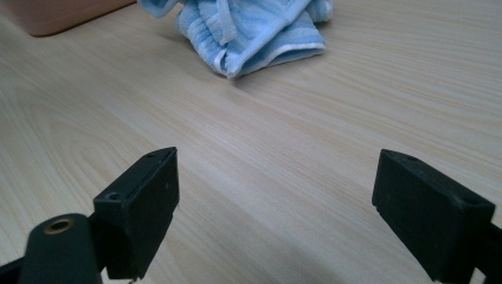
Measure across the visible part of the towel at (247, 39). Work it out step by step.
Physical span ≈ 12.6 cm
Edges: (188, 39), (322, 39)
Apparent span = 322 − 188 = 134 px
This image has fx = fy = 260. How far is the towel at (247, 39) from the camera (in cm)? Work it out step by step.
Distance = focal length × physical span / apparent span = 260 × 12.6 / 134 = 24.4 cm
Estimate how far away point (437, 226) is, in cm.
6.8
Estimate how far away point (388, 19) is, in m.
0.288
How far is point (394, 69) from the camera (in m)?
0.228
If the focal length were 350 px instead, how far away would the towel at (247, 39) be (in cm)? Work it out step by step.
Distance = focal length × physical span / apparent span = 350 × 12.6 / 134 = 32.9 cm
